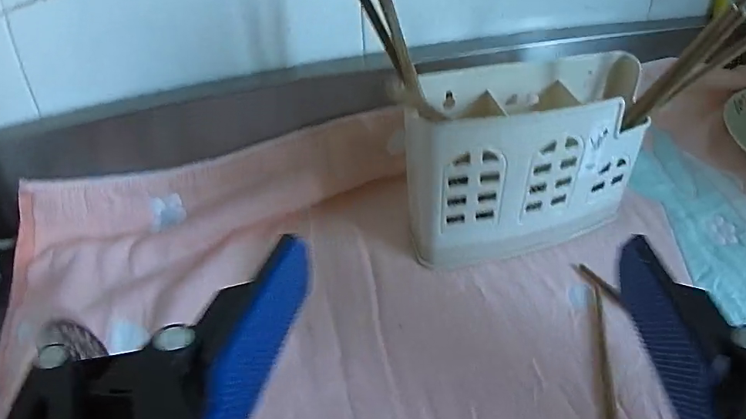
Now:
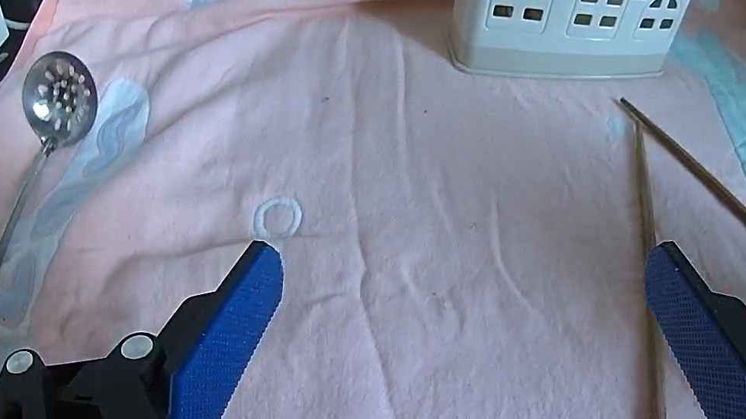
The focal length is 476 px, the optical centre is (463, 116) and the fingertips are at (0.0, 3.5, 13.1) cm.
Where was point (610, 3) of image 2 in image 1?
[558, 186]
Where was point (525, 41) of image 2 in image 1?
[481, 235]
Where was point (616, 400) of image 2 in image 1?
out of view
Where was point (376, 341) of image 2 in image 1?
out of view
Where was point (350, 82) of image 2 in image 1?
[328, 307]
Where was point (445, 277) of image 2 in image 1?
out of view
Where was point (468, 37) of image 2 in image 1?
[427, 241]
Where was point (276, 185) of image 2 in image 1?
out of view
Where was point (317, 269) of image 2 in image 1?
out of view
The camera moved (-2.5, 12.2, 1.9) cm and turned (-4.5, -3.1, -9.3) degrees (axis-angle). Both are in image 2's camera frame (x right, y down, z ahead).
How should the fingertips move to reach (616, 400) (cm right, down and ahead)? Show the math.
Same point in image 1: out of view, so can't triangulate
Estimated depth ≈ 17.8 cm
Right of the camera ≈ 6.9 cm
Down from the camera ≈ 12.8 cm
From the fingertips = (right, down, depth) − fingertips = (6.9, 12.8, 17.8) − (0.0, 3.5, 13.1) = (6.9, 9.3, 4.7) cm
Between the fingers? no
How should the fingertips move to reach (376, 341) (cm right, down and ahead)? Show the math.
Same point in image 1: out of view, so can't triangulate
Estimated depth ≈ 18.8 cm
Right of the camera ≈ -3.8 cm
Down from the camera ≈ 9.8 cm
From the fingertips = (right, down, depth) − fingertips = (-3.8, 9.8, 18.8) − (0.0, 3.5, 13.1) = (-3.8, 6.3, 5.7) cm
Between the fingers? no
